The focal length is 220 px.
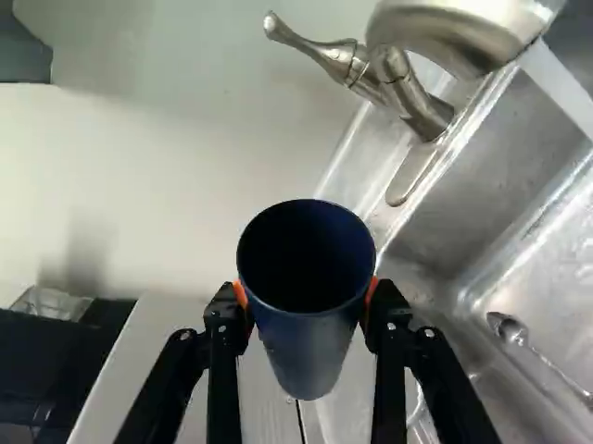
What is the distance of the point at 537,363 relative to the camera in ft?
0.986

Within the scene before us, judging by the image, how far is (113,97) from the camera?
12.58 inches

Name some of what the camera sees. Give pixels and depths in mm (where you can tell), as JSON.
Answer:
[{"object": "spoon-like utensil", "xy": [512, 329], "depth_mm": 333}, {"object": "dark blue cup", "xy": [306, 356]}]

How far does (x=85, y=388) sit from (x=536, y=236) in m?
0.689

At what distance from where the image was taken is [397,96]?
0.255 meters

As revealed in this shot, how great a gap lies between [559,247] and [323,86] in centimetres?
44.2

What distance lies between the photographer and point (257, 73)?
34.0 cm

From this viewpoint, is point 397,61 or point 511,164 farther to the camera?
point 511,164

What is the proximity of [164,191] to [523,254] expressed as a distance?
621 millimetres

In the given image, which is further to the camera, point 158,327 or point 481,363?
point 158,327

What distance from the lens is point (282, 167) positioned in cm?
42.0

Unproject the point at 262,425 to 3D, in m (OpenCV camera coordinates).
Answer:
(-0.063, 0.290, 0.326)

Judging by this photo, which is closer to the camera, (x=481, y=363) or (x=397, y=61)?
(x=397, y=61)

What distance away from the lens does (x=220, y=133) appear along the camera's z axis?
1.221ft

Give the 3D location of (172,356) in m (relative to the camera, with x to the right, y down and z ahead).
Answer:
(-0.065, 0.062, 0.108)

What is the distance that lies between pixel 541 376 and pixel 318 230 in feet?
1.303

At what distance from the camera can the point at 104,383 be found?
0.282m

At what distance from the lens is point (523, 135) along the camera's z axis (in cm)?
29.4
